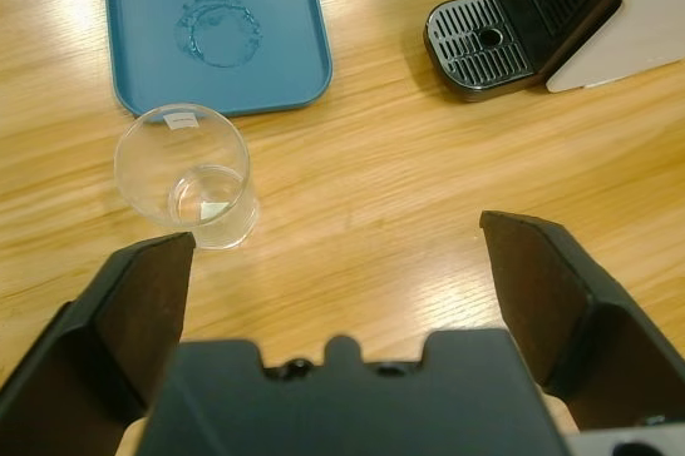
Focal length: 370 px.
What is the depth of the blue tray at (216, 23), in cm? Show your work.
Actual size ≈ 17.2 cm
Edge pixels: (109, 25), (323, 25)
Apparent size = 323 - 109 = 214 px
Distance from the camera = focal length × actual size / apparent size = 370 × 17.2 / 214 = 29.7 cm
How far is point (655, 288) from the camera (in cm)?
31.0
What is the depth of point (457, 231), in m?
0.302
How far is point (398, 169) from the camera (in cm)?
30.6
